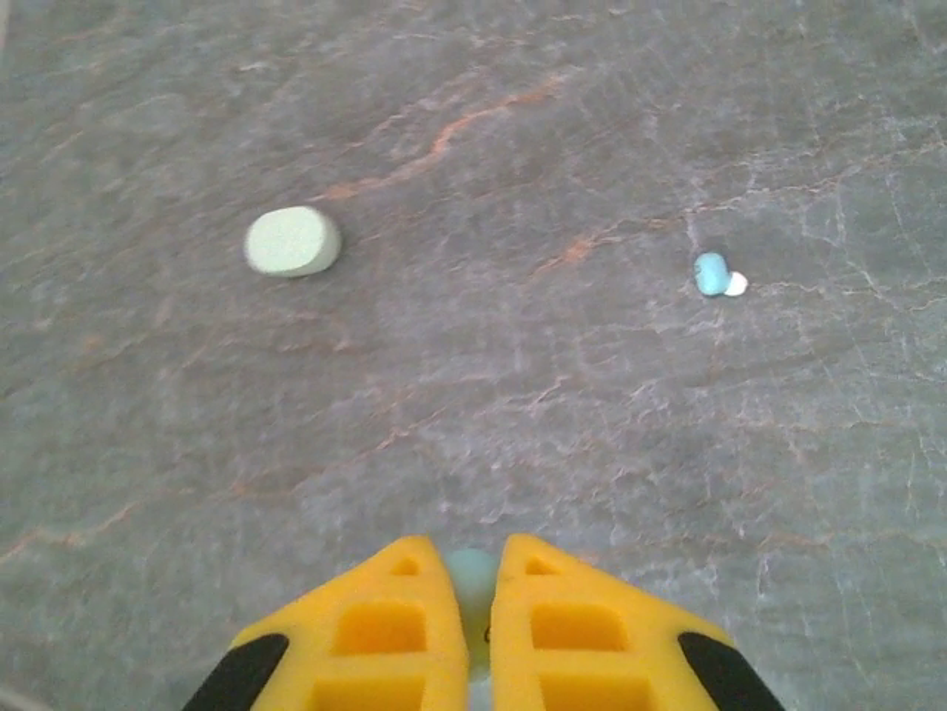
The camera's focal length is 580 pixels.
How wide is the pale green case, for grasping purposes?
4.4 cm
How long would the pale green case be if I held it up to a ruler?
6.4 cm
